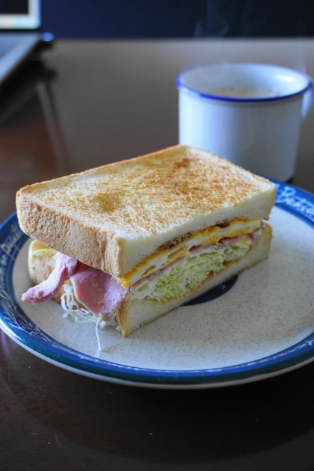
<question>Point 217,167 — depth? (in centimetres) Leave out the unit.</question>
<answer>43.7</answer>
<question>Where along the depth axis is the sandwich, counting from the camera? (in centimetres) Leave out the unit.</question>
<answer>35.7</answer>
<question>Is the top slice of toast at 140,206 nearer than 90 cm to the camera or not?</question>
<answer>yes</answer>
<question>Quick one: depth of the pink ham slice at 97,290? (in centimetres) Leave out the unit.</question>
<answer>36.2</answer>
<question>Tell me if the bottom slice of toast at 149,306 is nearer to the camera than 70 cm.</question>
<answer>yes</answer>
<question>Depth reading at point 161,248? (in centimetres) Leave out the unit.</question>
<answer>36.6</answer>
